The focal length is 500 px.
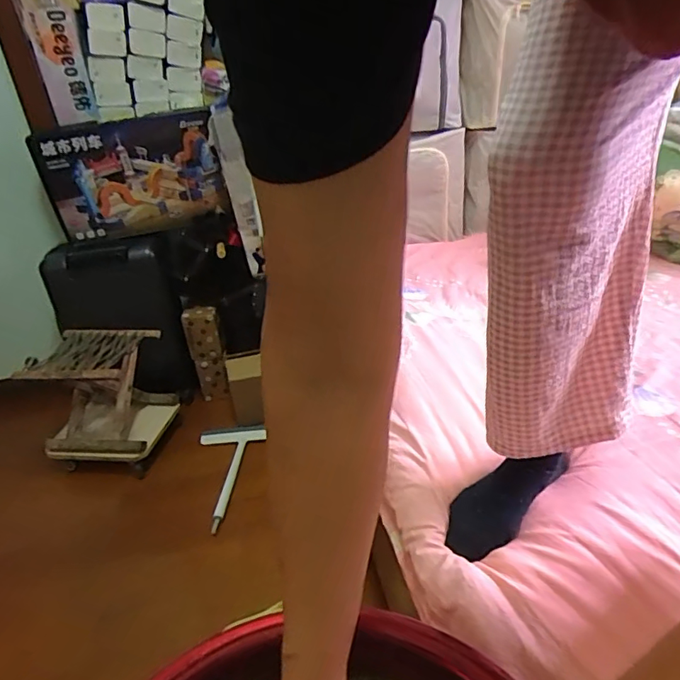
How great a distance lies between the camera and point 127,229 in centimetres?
160.6

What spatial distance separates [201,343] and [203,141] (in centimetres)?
63.8

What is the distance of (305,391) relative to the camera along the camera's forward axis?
29.8 cm

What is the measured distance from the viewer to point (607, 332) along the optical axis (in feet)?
1.88

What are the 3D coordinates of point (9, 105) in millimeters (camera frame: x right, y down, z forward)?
(-1004, -711, 1546)

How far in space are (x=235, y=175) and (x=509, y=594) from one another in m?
1.27

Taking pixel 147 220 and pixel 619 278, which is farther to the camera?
pixel 147 220

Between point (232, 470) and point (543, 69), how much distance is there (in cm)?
126.3

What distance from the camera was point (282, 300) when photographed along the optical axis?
0.954 feet

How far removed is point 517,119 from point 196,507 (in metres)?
1.47

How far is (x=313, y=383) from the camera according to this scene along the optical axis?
0.29 metres

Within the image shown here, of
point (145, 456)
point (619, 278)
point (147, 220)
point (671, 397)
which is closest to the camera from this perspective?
point (619, 278)

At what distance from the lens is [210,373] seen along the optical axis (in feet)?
5.75

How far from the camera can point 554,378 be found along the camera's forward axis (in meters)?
0.56

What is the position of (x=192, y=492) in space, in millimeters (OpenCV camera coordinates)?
(-460, 477, 1579)

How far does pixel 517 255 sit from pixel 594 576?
0.36m

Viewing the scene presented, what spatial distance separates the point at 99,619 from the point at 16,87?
158.4 cm

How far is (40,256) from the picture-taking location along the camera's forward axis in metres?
1.65

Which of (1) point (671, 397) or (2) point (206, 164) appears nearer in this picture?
(1) point (671, 397)

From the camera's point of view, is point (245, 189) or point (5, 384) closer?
point (245, 189)

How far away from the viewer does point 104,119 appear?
5.250 ft

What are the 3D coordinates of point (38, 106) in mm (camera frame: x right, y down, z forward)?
(-946, -732, 1594)

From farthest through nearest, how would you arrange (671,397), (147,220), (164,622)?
(147,220) → (164,622) → (671,397)
